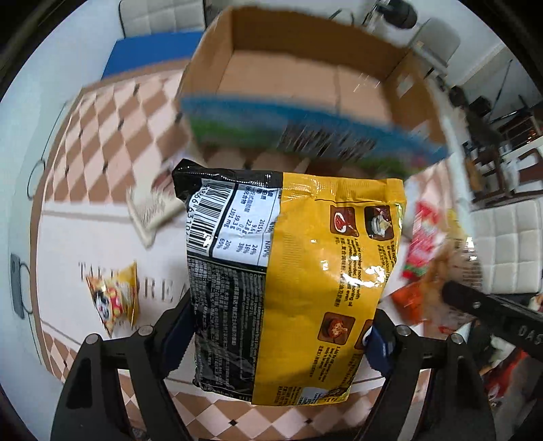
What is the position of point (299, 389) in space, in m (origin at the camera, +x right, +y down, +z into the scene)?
(0.014, 0.083, 0.085)

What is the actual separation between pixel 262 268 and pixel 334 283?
0.097ft

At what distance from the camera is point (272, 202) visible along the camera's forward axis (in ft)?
0.299

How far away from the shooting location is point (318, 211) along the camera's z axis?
3.59 inches

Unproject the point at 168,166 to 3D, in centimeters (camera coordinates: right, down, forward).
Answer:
(-14.7, -9.1, 26.0)

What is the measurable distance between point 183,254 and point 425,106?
1.357 feet

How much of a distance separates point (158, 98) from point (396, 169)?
41.6 centimetres

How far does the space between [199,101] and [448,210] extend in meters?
0.458

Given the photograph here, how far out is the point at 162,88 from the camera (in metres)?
0.277

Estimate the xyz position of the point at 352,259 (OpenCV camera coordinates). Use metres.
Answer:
(0.033, 0.012, 0.083)

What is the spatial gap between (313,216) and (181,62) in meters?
0.404

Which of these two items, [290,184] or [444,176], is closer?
[290,184]

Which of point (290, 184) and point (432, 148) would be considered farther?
point (432, 148)

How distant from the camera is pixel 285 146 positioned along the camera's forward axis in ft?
0.836

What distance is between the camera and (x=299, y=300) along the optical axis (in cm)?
8.1

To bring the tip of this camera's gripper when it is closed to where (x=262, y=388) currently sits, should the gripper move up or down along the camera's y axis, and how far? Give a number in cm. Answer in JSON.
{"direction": "down", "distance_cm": 4.8}

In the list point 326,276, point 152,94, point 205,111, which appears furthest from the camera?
point 152,94

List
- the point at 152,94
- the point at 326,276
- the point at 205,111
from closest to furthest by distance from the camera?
the point at 326,276
the point at 205,111
the point at 152,94

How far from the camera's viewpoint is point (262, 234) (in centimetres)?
8.6

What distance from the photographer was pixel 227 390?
91 mm

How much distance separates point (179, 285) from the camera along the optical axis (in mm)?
246

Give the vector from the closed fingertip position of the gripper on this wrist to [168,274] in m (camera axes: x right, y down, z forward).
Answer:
(-0.137, 0.023, 0.115)

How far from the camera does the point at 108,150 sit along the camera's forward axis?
0.831ft

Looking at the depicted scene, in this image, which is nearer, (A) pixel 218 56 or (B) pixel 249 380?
(B) pixel 249 380

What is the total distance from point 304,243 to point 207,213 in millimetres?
44

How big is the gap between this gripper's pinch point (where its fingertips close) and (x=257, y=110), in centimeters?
16.2

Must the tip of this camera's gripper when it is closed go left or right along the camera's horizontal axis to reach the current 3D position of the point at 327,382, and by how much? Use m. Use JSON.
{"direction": "right", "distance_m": 0.028}
